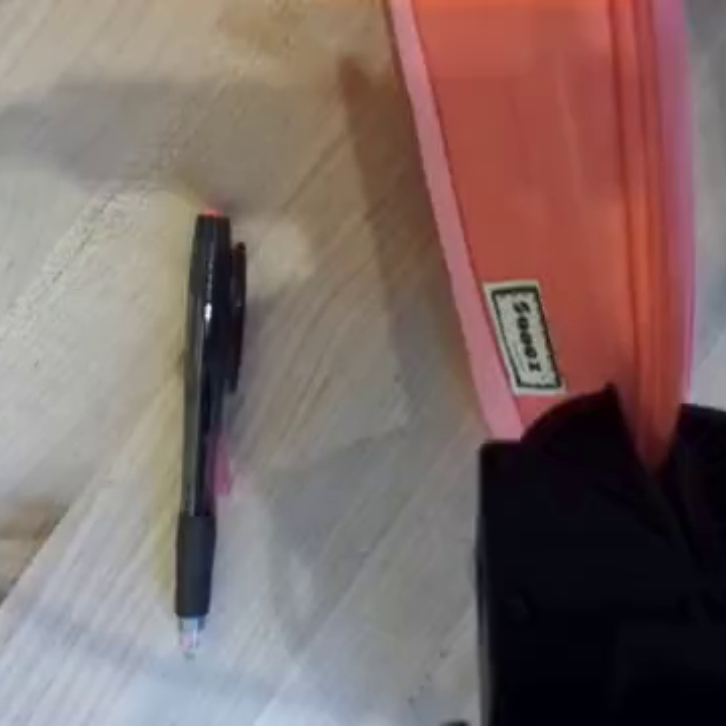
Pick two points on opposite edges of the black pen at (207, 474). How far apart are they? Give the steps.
True span ≈ 14.0 cm
Edge pixels: (199, 642), (220, 213)
Span in the image = √((220 - 199)² + (642 - 213)²) = 430 px
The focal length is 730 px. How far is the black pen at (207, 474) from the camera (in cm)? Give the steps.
Depth = focal length · true span / span in the image = 730 · 14.0 / 430 = 23.8 cm
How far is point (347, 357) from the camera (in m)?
0.248
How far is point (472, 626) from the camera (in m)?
0.276
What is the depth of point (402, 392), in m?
0.255
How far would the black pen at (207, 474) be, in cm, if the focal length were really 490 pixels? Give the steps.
Depth = focal length · true span / span in the image = 490 · 14.0 / 430 = 16.0 cm
